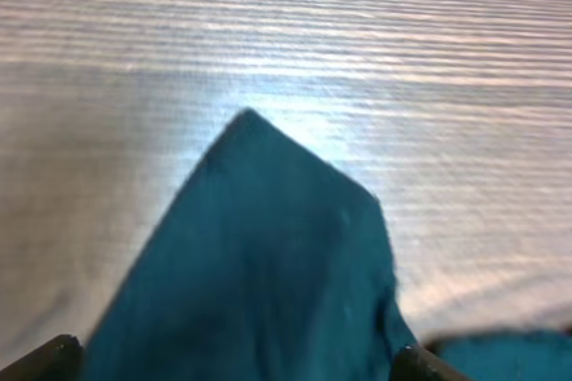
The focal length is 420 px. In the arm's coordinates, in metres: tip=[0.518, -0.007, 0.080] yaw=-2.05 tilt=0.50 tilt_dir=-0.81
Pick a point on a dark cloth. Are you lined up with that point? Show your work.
Dark cloth: pixel (252, 333)
Going straight down, the gripper lands at: (202, 290)
Error right in the image ~ 0.021 m
Error up in the image ~ -0.019 m
Image right, in the arm's axes = (cos(yaw), sin(yaw)) = (cos(-2.05), sin(-2.05)) = (-0.461, -0.887)
Image up, in the arm's axes = (-sin(yaw), cos(yaw)) = (0.887, -0.461)
Move = error right * image right + error up * image up = 0.021 * (-0.461, -0.887) + (-0.019) * (0.887, -0.461) = (-0.027, -0.010) m
Target = tip + move = (0.518, -0.007) + (-0.027, -0.010) = (0.491, -0.017) m
Distance to move = sqrt((-0.027)**2 + (-0.010)**2) = 0.029 m
Lined up (within 0.02 m)? 0.029 >= 0.02, so no
